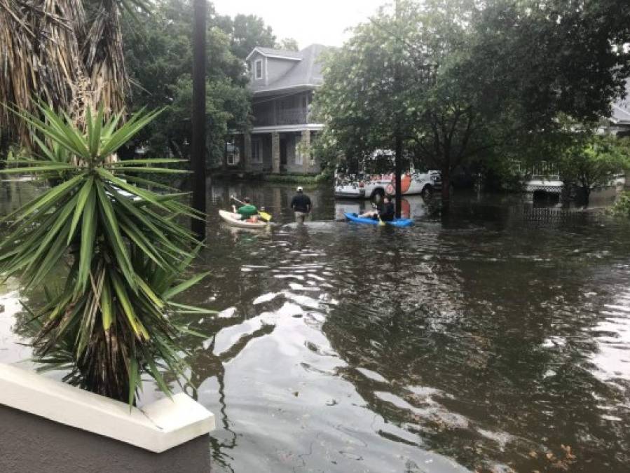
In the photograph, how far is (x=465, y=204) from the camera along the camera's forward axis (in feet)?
95.0

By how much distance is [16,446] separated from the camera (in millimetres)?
3189

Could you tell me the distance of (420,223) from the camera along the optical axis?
71.5 ft

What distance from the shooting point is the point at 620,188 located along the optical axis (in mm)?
32312

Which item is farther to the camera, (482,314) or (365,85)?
(365,85)

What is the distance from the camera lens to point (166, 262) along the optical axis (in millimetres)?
3764

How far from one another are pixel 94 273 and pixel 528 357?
5937 mm

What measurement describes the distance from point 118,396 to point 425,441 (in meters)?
2.87

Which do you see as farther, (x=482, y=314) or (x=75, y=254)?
(x=482, y=314)

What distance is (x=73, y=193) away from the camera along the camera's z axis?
11.8 feet

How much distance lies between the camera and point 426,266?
13.8m

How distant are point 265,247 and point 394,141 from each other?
8.78m

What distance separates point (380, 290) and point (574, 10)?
7148 millimetres

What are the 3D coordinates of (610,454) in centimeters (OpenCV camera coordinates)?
(265, 195, 513)

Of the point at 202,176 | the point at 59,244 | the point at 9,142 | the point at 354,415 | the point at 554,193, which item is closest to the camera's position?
the point at 59,244

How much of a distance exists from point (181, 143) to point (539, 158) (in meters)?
23.6

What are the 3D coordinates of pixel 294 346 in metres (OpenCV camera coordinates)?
(-0.28, 1.52, 7.89)

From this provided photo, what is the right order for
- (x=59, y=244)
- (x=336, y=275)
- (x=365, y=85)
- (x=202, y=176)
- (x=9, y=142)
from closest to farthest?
(x=59, y=244), (x=9, y=142), (x=202, y=176), (x=336, y=275), (x=365, y=85)

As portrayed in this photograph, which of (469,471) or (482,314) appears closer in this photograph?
(469,471)

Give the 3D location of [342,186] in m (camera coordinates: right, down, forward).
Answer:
(1.44, -2.62, 30.14)

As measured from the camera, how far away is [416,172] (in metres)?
27.7

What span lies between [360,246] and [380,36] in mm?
7390

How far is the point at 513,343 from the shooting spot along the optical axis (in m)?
8.10
